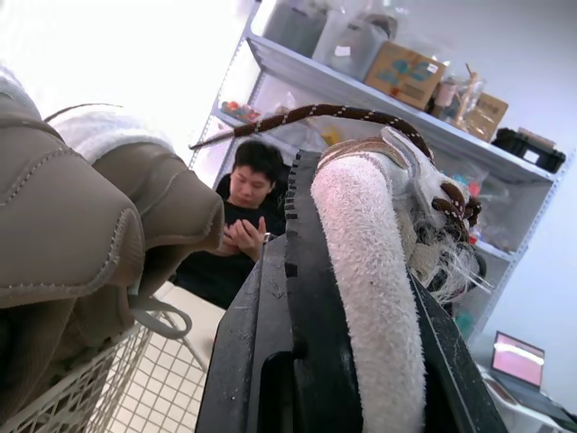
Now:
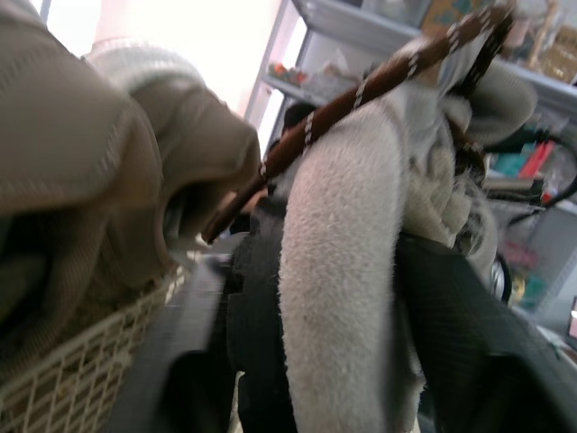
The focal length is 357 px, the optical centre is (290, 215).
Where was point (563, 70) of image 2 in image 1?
[483, 130]
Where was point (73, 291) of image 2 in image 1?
[40, 362]
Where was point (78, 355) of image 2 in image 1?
[27, 424]
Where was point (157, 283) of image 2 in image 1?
[114, 340]
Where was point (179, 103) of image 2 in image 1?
[151, 169]
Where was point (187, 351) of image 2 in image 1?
on the gripper
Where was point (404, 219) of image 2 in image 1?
moved
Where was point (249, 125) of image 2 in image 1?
[216, 193]
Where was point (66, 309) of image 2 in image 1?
[30, 381]
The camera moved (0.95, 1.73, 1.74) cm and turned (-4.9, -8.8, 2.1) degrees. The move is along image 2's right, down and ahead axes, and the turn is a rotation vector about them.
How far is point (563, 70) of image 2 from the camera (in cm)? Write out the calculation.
Same point in image 1: (483, 130)
Lens distortion: small
Corrected for the turn = (483, 130) rotated by (4.9, 8.8, -2.1) degrees = (563, 77)
Parallax in y = 77 − 70 = 7 px, too small to triangulate
Estimated depth ≈ 118.5 cm
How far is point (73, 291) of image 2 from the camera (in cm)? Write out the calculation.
Same point in image 1: (40, 362)
Lens distortion: small
Corrected for the turn = (40, 362) rotated by (4.9, 8.8, -2.1) degrees = (124, 324)
Parallax in x = 124 − 73 = 51 px
Pixels from centre = 124 − 290 = -166 px
Depth = (focal length × move right − pixels from centre × move ahead) / parallax = (357 × 0.95 − (-166) × 1.74) / 51 = (339.15 − (-288.84)) / 51 = 627.99 / 51 = 12.3 cm
